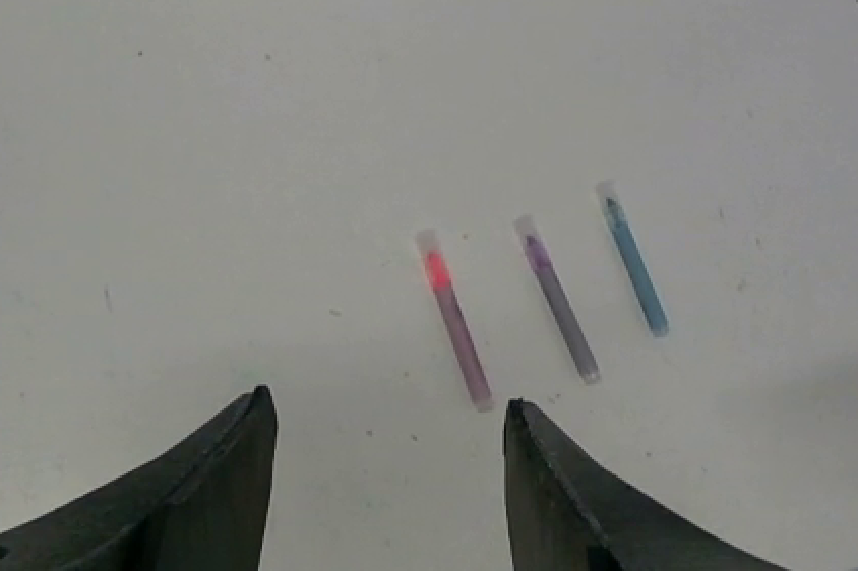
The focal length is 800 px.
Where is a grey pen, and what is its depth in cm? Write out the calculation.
Pixel: (531, 242)
Edge pixels: (520, 217), (593, 381)
Apparent span = sqrt((593 - 520)**2 + (381 - 217)**2) = 180 px
Physical span ~ 12.2 cm
Distance from the camera = focal length * physical span / apparent span = 800 * 12.2 / 180 = 54.2 cm
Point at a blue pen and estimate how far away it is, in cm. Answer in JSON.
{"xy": [613, 208], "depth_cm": 57.0}
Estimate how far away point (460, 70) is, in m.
0.589
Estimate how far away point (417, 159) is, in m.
0.541
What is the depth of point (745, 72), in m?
0.688
